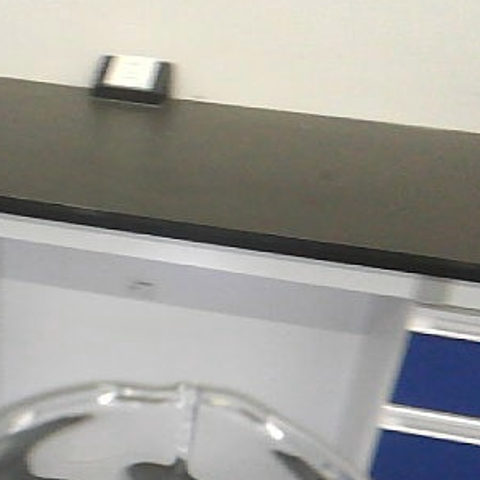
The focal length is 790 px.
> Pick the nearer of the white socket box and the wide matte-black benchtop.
wide matte-black benchtop
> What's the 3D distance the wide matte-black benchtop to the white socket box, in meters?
0.47
